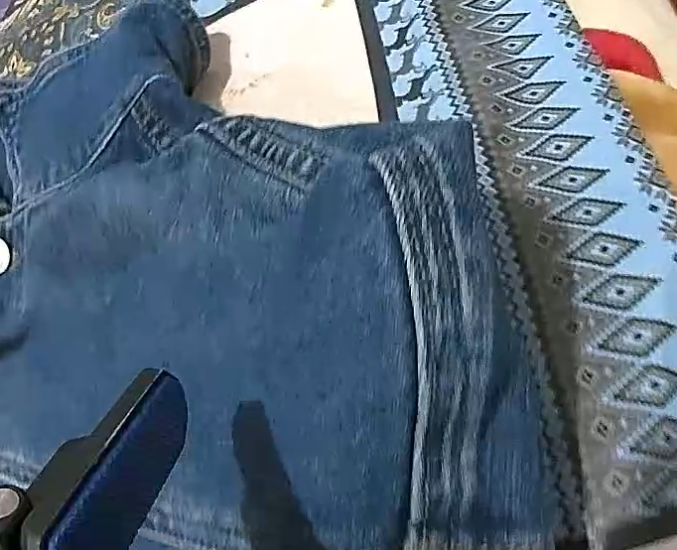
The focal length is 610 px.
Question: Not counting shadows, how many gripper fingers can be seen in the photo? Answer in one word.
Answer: One

Question: In this picture, how far from the camera is the point at [79, 175]? Use cm.
Answer: 24cm

Question: Give me the depth of the blue denim jacket at [224, 301]. Use cm.
Answer: 17cm

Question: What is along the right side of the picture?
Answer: It is a light blue and grey patterned surface with rows of diamond shapes.

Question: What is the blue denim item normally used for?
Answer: It is normally worn as clothing.

